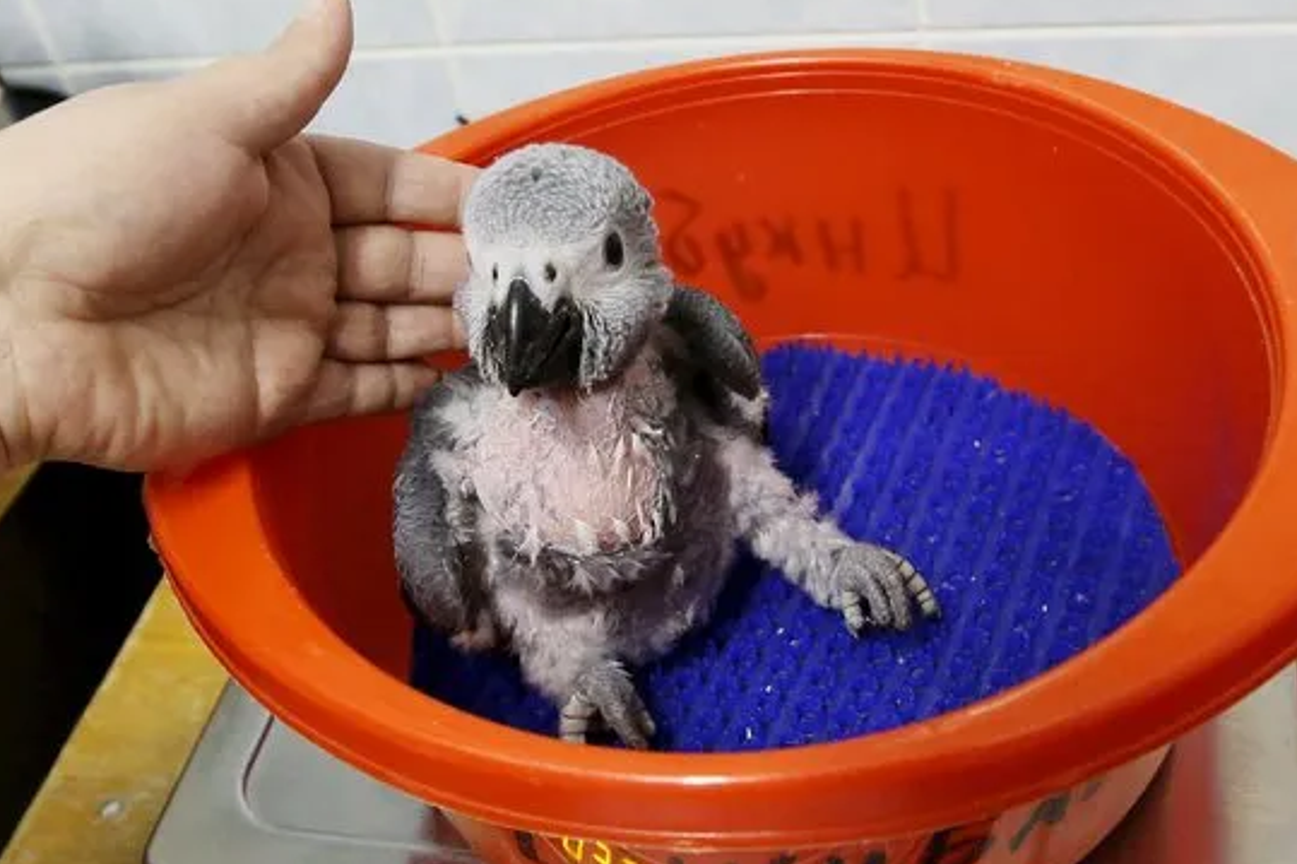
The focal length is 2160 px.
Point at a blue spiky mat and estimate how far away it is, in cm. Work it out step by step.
Pixel: (918, 496)
Edges: (455, 706), (1127, 468)
Size in the image = sqrt((1127 - 455)^2 + (706 - 468)^2) = 713 px
True size: about 20.5 cm
Distance from the camera = focal length * true size / size in the image = 2160 * 20.5 / 713 = 62.1 cm
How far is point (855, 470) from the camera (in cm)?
65.7
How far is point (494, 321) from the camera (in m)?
0.506
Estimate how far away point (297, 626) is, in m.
0.464
